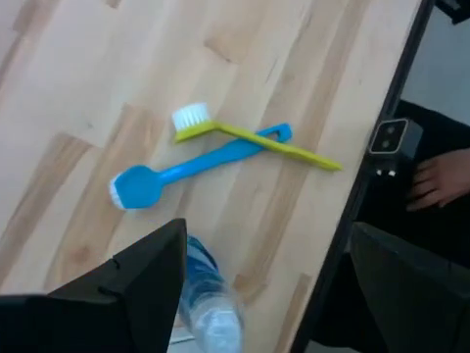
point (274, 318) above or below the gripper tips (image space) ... below
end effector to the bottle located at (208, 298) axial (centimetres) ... 6
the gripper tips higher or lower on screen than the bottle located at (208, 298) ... higher
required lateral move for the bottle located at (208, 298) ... left
